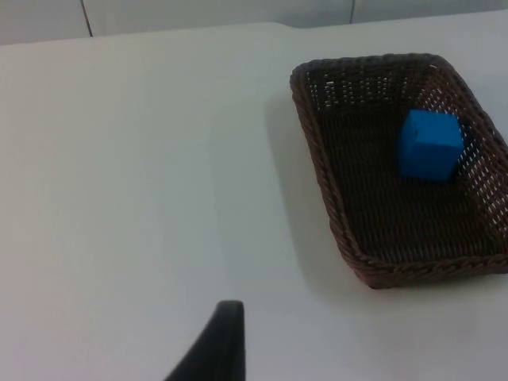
Grasp planning: width of the large block at x=429, y=144? Tell me briefly.
=> That'd be about 6.8 centimetres.
please estimate depth for the basket at x=317, y=170
Tell me briefly.
=> Its depth is about 45.6 centimetres.
Q: distance between the large block at x=429, y=144 and the basket at x=317, y=170? Tell me briefly.
=> Somewhere around 12.0 centimetres.
